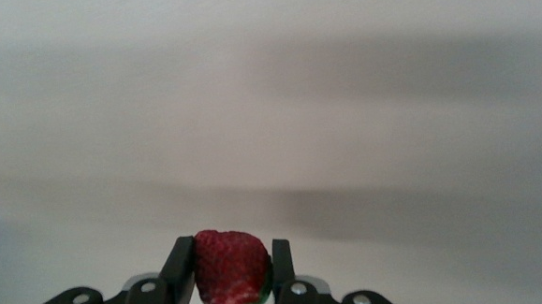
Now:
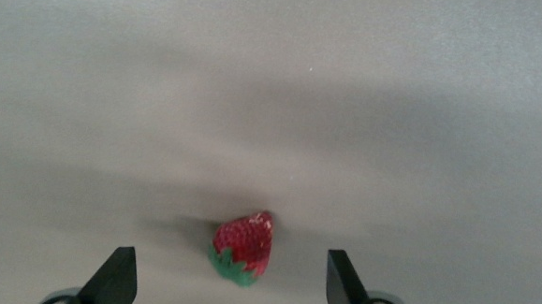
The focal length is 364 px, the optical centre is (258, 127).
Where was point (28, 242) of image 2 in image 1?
[487, 152]
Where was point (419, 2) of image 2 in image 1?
out of view
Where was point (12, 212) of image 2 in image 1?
[472, 122]
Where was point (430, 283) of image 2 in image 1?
out of view
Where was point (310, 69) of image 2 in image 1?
out of view
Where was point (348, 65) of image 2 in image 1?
out of view
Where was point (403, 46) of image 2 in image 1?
out of view
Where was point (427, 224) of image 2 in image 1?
out of view
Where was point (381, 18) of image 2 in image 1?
out of view
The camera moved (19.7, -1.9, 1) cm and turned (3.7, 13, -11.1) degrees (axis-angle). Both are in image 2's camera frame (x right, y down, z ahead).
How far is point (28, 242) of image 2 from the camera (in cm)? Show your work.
Same point in image 1: (487, 152)
Lens distortion: small
With the camera's turn undone = (487, 152) rotated by (-3.7, -13, 11.1) degrees = (377, 204)
Shift in x = 377 - 28 = 349 px
Pixels from centre = 377 - 258 = 119 px
Depth = (focal length · move right - pixels from centre · move ahead) / shift = (364 · 19.7 - 119 · 1) / 349 = (7170.8 - 119) / 349 = 7051.8 / 349 = 20.2 cm
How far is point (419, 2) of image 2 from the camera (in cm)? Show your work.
Same point in image 1: out of view, so can't triangulate
Depth ≈ 16.8 cm
